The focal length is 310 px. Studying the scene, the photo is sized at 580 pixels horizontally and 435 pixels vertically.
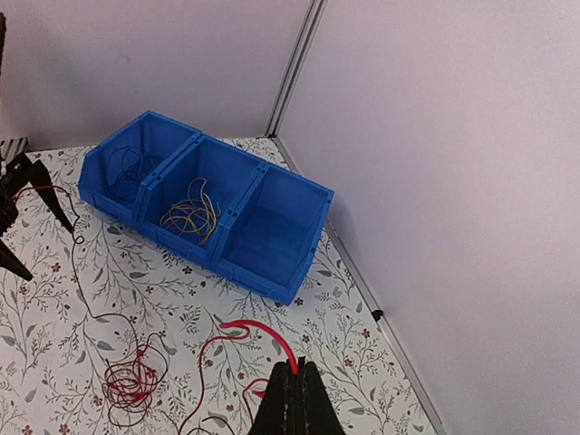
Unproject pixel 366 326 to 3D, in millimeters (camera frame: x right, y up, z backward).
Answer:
(147, -217, -565)

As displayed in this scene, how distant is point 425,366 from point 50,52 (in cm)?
104.3

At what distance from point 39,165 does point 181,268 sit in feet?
1.105

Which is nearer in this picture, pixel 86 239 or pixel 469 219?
pixel 469 219

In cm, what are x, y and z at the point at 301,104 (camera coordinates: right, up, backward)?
(2.7, 30.2, -80.7)

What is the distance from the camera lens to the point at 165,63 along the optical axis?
65.0cm

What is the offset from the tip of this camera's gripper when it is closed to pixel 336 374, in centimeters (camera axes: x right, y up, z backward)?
(7.7, -22.2, -38.8)

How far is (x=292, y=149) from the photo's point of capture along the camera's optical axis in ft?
2.861

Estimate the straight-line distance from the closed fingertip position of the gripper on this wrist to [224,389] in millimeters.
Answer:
395

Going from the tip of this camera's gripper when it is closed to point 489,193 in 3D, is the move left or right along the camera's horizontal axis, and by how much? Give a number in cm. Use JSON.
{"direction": "right", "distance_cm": 29.2}

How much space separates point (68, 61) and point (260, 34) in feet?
1.573

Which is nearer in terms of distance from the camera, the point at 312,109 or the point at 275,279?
the point at 275,279

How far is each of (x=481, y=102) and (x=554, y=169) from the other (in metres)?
0.149

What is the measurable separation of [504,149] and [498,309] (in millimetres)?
239

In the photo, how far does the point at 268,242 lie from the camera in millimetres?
630

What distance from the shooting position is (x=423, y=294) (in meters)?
0.517

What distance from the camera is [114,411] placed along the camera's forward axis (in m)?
0.329

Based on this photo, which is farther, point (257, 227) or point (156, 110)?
point (156, 110)

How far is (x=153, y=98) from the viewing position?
0.706 meters

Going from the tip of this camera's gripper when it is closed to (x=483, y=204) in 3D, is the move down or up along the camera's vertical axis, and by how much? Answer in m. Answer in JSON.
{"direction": "up", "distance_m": 0.069}

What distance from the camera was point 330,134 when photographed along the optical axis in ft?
2.337

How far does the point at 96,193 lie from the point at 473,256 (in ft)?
2.174

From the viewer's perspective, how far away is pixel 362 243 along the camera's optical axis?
2.155 feet

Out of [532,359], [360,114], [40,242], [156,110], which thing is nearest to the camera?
[532,359]

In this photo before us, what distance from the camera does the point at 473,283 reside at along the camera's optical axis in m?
0.424

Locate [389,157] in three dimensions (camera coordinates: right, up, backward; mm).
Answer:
(187, 111, -564)

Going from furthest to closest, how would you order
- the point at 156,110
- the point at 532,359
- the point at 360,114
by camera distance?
the point at 156,110, the point at 360,114, the point at 532,359
